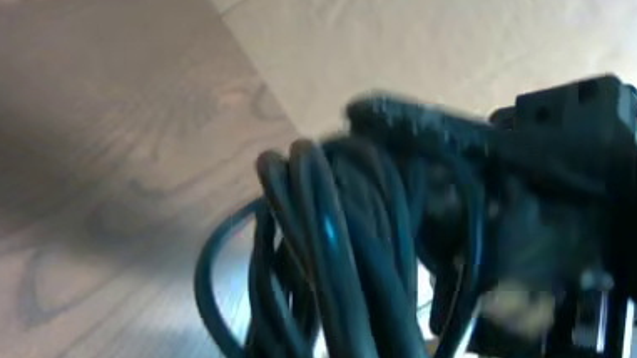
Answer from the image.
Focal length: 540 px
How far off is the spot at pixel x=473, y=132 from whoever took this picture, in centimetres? Looks like 15.0cm.
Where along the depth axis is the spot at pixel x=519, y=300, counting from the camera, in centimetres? Maybe 18.0cm.
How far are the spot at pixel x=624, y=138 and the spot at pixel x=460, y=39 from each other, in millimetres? ~703mm
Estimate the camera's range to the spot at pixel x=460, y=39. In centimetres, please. Maybe 82.9cm.
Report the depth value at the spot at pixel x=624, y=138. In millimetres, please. Depth: 166mm.
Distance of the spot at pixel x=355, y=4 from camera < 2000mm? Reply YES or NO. YES
